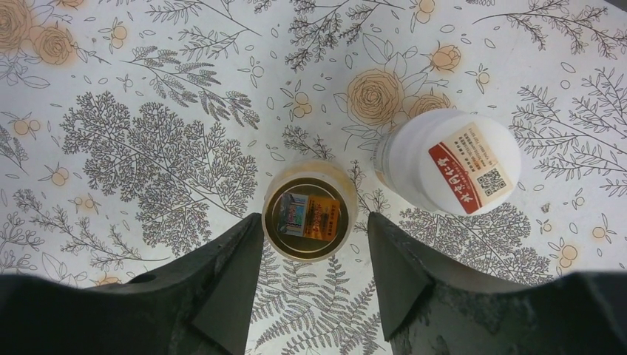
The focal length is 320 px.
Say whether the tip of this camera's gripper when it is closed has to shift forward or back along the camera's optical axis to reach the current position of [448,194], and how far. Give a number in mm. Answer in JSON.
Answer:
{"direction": "back", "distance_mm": 26}

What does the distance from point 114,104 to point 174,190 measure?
0.254 ft

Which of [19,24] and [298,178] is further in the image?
[19,24]

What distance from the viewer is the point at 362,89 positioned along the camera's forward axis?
0.742ft

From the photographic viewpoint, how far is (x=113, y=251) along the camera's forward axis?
246 mm

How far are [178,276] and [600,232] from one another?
0.279 meters

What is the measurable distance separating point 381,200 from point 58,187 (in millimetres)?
247

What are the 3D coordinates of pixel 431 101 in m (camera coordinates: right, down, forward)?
(0.081, -0.056, 0.224)

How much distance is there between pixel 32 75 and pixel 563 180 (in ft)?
1.302

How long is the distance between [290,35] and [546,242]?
23.6cm

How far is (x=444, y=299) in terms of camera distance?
0.198 feet

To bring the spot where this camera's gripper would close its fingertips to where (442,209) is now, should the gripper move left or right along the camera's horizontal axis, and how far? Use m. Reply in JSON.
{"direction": "right", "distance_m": 0.051}

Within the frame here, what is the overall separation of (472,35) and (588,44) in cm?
7.7

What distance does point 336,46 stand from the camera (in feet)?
0.737

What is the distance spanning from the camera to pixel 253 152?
0.234m

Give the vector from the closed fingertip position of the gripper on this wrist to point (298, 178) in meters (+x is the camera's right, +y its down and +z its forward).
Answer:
(-0.007, -0.019, -0.019)

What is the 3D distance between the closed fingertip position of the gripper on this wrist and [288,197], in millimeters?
25

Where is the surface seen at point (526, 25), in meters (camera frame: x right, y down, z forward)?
(0.144, -0.107, 0.217)

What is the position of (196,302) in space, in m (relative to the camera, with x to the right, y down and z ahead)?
(-0.027, 0.027, 0.070)

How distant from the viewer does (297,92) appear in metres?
0.229

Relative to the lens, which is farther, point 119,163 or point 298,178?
point 119,163

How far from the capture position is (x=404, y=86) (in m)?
0.224

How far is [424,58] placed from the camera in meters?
0.222

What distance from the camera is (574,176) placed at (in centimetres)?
22.3
